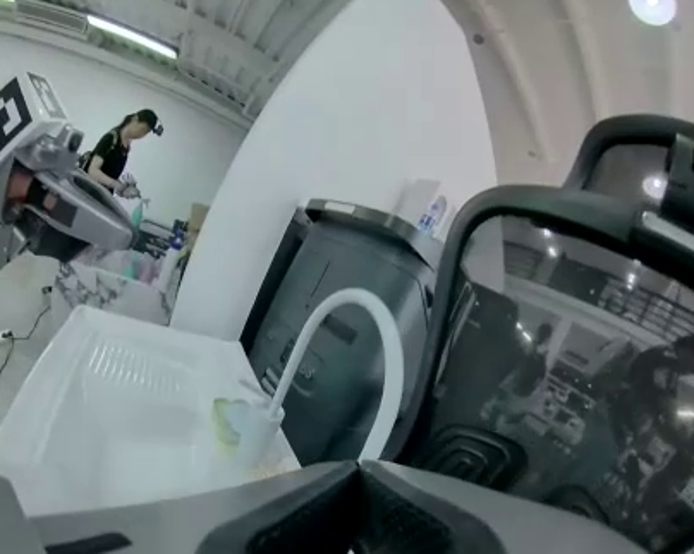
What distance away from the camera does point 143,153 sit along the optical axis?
307.3 centimetres

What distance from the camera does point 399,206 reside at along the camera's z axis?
223.3 centimetres

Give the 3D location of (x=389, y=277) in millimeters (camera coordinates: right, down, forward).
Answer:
(108, -1, 666)

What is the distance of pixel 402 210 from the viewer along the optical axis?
2204 millimetres

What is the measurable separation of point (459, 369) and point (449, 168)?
240.3cm

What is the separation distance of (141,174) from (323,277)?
392.3 cm

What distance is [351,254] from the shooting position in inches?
29.34

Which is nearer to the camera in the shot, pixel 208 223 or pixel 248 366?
pixel 248 366

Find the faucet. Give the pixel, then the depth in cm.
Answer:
[392,362], 20.2 cm

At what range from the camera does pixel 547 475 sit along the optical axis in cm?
19.4

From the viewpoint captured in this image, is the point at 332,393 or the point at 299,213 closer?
the point at 332,393

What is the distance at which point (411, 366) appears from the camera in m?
0.72

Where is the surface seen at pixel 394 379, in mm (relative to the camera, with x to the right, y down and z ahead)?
(39, 83, 196)

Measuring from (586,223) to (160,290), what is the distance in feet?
3.80

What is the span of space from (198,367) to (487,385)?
66.6 centimetres

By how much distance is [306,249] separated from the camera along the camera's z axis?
2.976 ft

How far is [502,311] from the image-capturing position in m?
0.27

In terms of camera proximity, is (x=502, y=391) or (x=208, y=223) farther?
(x=208, y=223)
